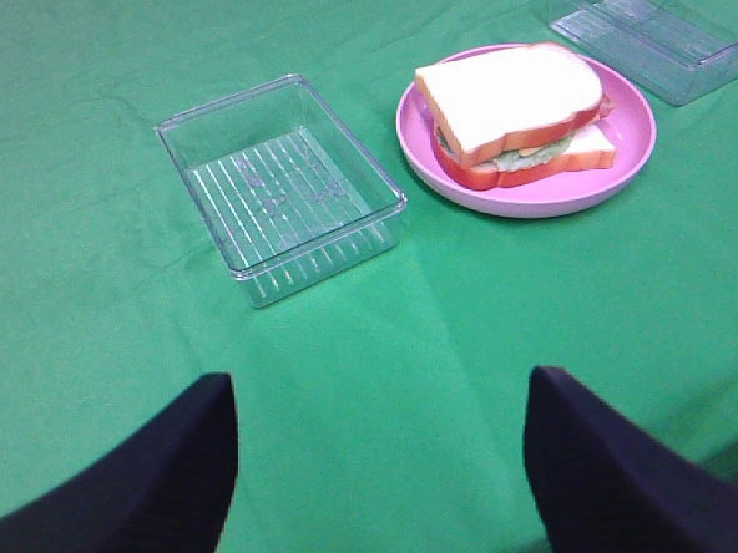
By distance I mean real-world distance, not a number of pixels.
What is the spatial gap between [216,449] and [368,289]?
1.117 ft

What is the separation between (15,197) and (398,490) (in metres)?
0.410

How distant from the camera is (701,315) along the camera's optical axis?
16.32 inches

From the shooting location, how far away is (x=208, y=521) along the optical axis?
0.105m

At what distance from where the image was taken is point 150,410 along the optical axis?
0.399 m

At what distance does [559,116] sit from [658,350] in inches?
7.47

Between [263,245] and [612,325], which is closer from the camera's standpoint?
[612,325]

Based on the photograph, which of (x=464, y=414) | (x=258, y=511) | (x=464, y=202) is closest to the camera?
(x=258, y=511)

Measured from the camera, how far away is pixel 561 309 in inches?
16.71

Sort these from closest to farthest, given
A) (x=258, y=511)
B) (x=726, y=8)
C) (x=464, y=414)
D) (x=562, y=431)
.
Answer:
(x=562, y=431) → (x=258, y=511) → (x=464, y=414) → (x=726, y=8)

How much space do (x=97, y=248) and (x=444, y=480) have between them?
320mm

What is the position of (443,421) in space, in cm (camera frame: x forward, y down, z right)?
(38.0, 8.9, 4.5)

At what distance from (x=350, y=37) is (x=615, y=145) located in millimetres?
309

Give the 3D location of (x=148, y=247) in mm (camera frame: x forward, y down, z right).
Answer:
(487, -23, -173)

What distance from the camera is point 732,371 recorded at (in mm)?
388

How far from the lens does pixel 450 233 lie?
0.474 metres

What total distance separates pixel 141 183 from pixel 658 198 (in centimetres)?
42.8

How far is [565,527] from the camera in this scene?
10.2 cm

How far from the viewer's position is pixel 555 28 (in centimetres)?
63.6

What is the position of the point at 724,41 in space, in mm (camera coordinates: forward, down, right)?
(604, -234, 354)

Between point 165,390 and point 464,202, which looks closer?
point 165,390

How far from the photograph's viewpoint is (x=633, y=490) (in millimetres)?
78

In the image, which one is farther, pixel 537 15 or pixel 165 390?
pixel 537 15
